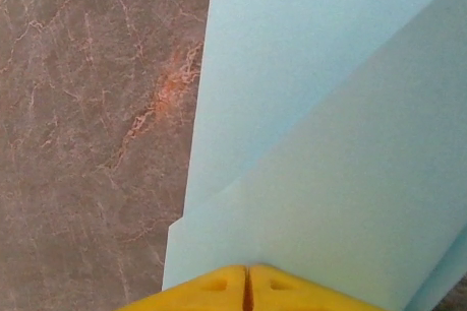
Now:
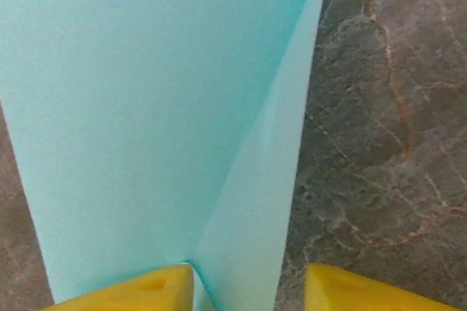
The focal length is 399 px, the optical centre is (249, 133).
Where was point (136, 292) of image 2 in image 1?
on the gripper
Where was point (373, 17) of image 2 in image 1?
out of view
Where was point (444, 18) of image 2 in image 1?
out of view
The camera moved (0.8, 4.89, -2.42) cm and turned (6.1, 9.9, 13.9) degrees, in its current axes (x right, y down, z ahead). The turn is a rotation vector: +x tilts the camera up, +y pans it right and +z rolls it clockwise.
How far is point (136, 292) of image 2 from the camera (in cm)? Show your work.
Match in image 1: it moves with the camera, so can't triangulate
Depth by eye ≈ 7.5 cm
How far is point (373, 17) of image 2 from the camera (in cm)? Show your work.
Match in image 1: out of view, so can't triangulate
Depth by eye ≈ 9.0 cm
